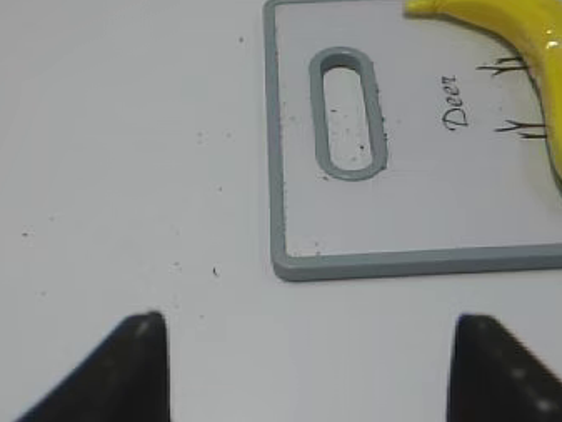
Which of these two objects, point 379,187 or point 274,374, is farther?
point 379,187

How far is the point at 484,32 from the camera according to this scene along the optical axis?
51.5 cm

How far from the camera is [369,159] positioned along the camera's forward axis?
457 mm

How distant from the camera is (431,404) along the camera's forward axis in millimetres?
370

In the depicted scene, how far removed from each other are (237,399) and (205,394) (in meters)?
0.01

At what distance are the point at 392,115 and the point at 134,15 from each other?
0.20 metres

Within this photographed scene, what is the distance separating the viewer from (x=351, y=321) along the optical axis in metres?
0.40

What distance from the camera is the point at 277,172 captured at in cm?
45.4

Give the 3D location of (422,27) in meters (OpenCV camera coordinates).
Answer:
(0.092, -0.119, 0.522)

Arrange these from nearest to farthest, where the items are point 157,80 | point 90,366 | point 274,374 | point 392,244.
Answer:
point 90,366 < point 274,374 < point 392,244 < point 157,80

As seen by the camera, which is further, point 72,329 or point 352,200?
point 352,200

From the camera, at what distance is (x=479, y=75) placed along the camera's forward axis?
49.1 centimetres

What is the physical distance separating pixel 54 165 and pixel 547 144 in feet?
0.92

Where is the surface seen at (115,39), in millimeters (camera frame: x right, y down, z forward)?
(-109, -114, 538)

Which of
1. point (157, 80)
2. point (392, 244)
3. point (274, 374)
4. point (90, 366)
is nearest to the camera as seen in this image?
point (90, 366)

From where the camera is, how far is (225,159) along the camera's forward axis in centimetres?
46.7

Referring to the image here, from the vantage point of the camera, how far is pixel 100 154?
0.47m

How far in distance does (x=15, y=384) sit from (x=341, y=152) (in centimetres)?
20.6

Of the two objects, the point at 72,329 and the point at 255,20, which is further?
the point at 255,20

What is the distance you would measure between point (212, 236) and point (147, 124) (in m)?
0.10

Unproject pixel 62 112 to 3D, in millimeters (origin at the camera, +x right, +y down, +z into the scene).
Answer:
(-132, -60, 496)

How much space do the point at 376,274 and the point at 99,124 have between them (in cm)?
19.3

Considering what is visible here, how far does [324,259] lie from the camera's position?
41.4 centimetres
